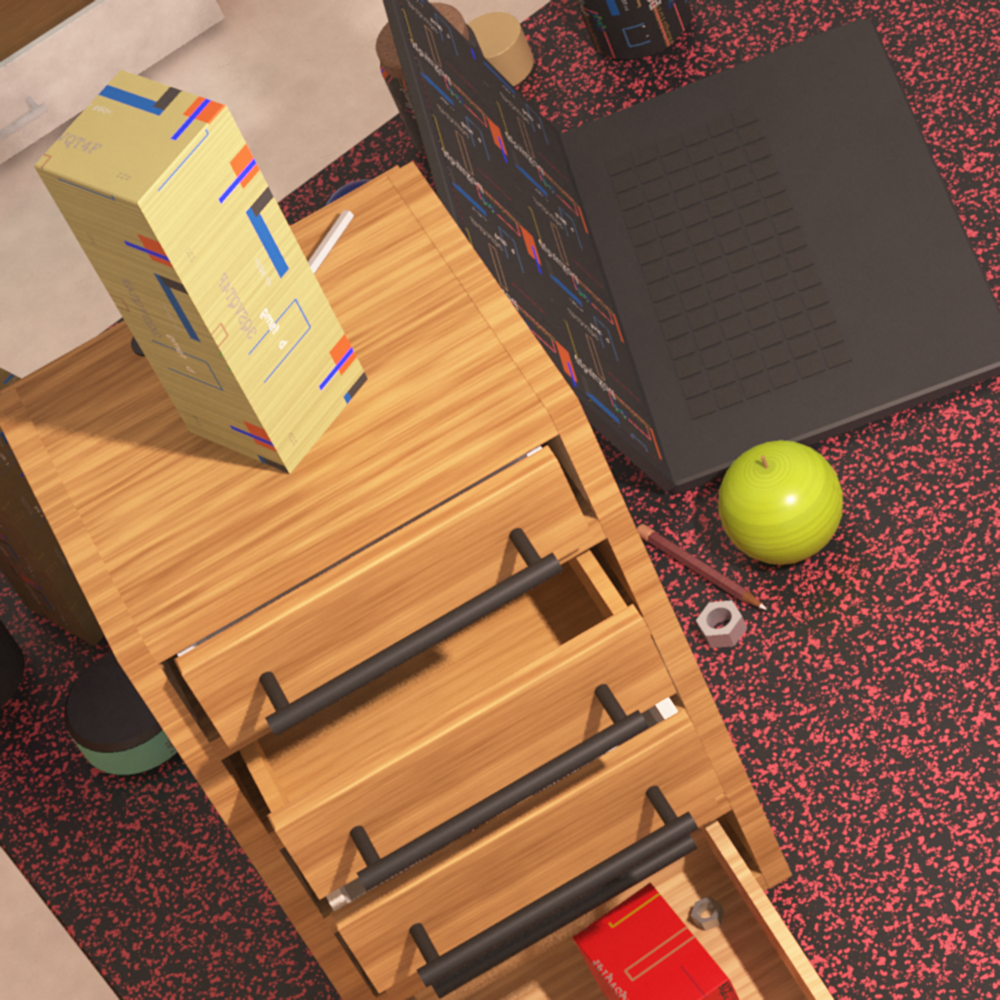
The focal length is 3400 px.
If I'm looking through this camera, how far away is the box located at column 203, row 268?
1.61 meters
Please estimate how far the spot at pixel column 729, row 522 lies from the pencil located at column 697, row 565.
0.05 meters
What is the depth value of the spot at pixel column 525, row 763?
1.75 meters
